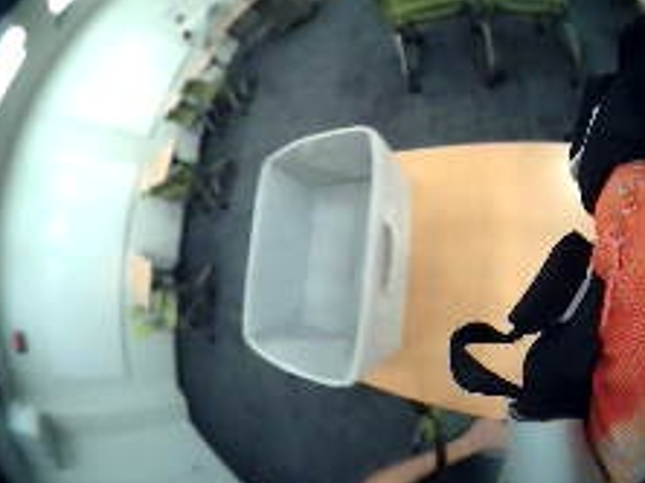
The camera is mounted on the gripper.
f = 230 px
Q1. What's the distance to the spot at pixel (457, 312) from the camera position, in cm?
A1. 33 cm

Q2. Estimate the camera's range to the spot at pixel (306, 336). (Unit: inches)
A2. 16 in

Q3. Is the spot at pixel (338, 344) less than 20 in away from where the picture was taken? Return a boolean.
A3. True

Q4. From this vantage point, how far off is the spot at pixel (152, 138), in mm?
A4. 2067 mm

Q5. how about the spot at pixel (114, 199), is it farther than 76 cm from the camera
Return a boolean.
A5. True

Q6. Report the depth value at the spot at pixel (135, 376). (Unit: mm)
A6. 1879 mm

